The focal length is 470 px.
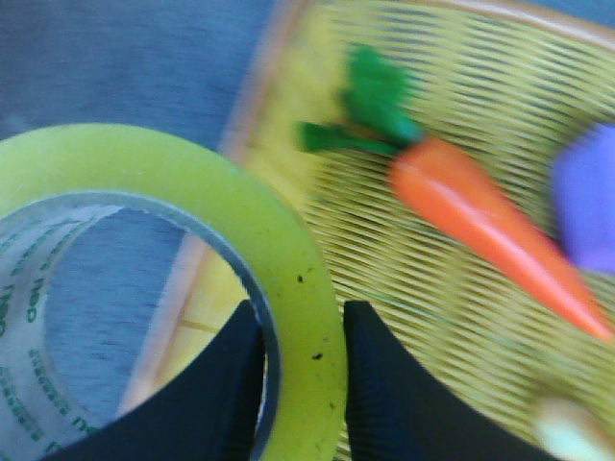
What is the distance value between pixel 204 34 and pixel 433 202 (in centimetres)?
19.4

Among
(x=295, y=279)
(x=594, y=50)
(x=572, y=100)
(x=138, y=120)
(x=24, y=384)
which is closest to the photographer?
(x=295, y=279)

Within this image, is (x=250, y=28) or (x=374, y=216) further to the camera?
(x=250, y=28)

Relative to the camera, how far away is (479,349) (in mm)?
272

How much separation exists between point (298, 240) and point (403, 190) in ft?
0.595

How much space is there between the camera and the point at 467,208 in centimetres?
25.8

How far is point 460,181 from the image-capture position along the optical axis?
0.839 ft

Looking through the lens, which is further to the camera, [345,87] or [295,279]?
[345,87]

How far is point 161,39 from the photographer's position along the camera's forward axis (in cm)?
32.5

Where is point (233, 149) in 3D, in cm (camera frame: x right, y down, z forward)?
(-3.5, -3.4, 23.0)

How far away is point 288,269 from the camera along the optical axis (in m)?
0.095

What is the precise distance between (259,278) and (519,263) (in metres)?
0.210

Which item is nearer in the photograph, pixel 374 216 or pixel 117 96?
pixel 374 216

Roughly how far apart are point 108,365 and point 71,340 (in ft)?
0.088

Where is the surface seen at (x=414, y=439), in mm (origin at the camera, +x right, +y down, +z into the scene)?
(14, 28, 61)

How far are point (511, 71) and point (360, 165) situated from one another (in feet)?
0.331

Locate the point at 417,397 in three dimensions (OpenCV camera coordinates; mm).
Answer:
(17, 27, 74)

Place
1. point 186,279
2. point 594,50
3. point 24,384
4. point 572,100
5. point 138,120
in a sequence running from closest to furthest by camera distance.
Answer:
point 24,384
point 186,279
point 594,50
point 572,100
point 138,120

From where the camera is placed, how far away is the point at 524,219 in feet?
0.865

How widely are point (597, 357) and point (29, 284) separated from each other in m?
0.284

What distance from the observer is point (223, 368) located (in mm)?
80

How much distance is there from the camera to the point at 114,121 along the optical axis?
313 millimetres

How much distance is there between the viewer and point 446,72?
0.283m
